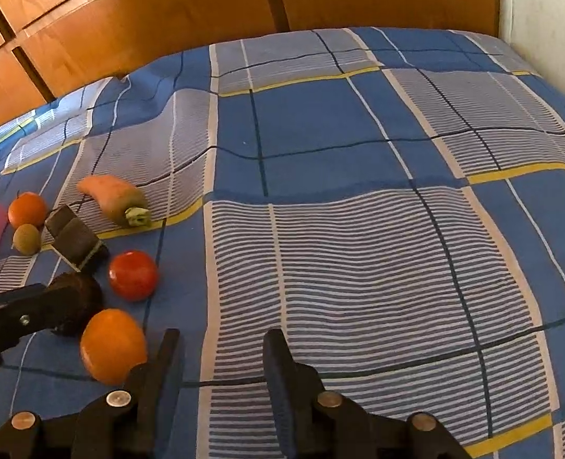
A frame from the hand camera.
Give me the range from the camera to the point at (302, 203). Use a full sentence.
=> The distance between the lens and the point at (302, 203) is 19.3 centimeters.
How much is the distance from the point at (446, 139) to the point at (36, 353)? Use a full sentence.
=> The point at (446, 139) and the point at (36, 353) are 32.4 centimeters apart.
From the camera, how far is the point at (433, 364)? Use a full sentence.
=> The distance between the lens and the point at (433, 364) is 12.1 centimeters.
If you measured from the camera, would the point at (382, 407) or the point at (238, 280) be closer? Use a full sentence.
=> Of the point at (382, 407) and the point at (238, 280), the shallower in depth is the point at (382, 407).
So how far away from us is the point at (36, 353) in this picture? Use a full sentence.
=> The range from the camera to the point at (36, 353) is 14.8 centimeters.
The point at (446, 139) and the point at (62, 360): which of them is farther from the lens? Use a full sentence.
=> Ranking the point at (446, 139) and the point at (62, 360) by depth, the farther comes out as the point at (446, 139).
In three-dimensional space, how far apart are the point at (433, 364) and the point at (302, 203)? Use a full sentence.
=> The vector from the point at (433, 364) to the point at (302, 203) has a length of 11.7 centimeters.
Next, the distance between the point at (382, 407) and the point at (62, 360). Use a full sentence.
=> The Euclidean distance from the point at (382, 407) to the point at (62, 360) measures 17.3 centimeters.
